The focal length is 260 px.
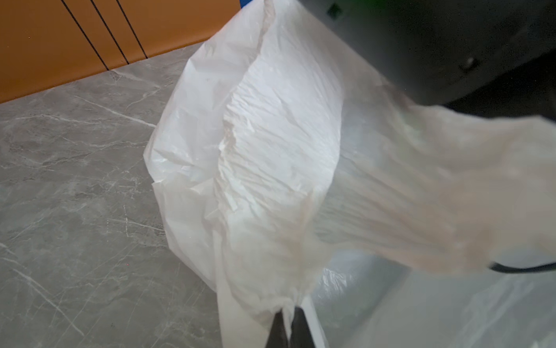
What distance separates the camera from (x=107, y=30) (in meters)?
0.479

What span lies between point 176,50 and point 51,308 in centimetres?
41.1

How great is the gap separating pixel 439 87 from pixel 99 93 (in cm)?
51.9

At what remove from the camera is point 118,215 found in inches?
12.34

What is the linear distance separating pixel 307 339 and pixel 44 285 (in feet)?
1.039

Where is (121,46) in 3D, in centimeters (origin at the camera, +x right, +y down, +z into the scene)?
(-28.7, -22.0, 50.3)

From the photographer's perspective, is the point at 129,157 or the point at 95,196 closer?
the point at 95,196

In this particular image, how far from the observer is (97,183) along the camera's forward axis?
13.58 inches

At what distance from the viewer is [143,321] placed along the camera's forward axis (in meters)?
0.245

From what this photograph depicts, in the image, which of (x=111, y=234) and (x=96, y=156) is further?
(x=96, y=156)

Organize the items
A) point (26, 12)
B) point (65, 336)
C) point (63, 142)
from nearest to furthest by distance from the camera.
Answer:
1. point (65, 336)
2. point (63, 142)
3. point (26, 12)

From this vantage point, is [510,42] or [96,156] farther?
[96,156]

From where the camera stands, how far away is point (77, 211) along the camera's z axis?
324 mm

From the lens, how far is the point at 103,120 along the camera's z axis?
0.414 metres

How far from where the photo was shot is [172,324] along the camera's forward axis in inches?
9.49

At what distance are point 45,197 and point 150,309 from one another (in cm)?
21.2

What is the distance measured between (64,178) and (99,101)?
0.142 meters

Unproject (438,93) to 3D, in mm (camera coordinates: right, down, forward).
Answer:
(48, -22, 76)

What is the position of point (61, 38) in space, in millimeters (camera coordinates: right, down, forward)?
(-363, -214, 464)

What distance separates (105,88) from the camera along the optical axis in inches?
18.03

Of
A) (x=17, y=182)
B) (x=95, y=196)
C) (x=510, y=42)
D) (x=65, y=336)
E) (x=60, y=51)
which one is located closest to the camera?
(x=510, y=42)

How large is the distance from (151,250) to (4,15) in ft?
1.418

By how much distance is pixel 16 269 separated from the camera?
292 millimetres
